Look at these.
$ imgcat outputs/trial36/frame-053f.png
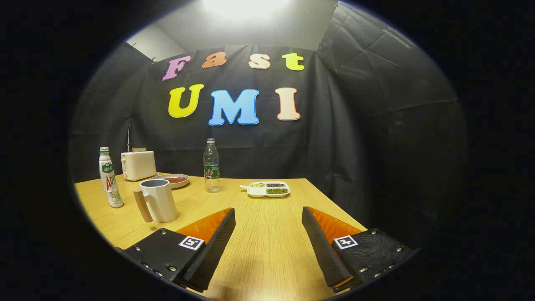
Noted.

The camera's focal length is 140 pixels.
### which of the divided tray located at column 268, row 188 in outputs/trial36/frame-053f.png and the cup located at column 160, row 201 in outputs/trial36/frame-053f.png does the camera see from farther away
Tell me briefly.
I think the divided tray.

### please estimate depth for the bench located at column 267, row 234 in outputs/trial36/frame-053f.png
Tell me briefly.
I'd say 22.2 cm.

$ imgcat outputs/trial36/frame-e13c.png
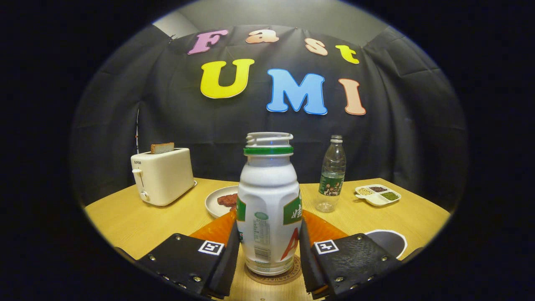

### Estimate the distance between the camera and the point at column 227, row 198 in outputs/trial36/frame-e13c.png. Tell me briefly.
Close to 32.4 cm.

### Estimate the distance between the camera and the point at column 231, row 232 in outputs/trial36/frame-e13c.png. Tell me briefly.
9.0 cm, roughly.

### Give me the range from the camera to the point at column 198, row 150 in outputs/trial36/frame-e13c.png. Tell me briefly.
Maybe 66.5 cm.

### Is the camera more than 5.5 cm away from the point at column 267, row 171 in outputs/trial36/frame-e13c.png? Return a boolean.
True

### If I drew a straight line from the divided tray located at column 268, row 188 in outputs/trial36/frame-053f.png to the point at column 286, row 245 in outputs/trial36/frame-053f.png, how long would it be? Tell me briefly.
I get 27.3 cm.

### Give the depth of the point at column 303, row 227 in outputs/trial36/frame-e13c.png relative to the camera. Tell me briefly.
Approximately 9.8 cm.

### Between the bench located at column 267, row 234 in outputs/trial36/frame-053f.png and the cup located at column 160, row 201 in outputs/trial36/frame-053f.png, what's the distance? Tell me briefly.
approx 23.9 cm

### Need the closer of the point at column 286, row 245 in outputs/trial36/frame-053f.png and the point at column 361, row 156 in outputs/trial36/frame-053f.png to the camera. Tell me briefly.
Should be the point at column 286, row 245 in outputs/trial36/frame-053f.png.

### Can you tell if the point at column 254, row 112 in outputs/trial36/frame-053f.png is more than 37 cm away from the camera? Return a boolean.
True

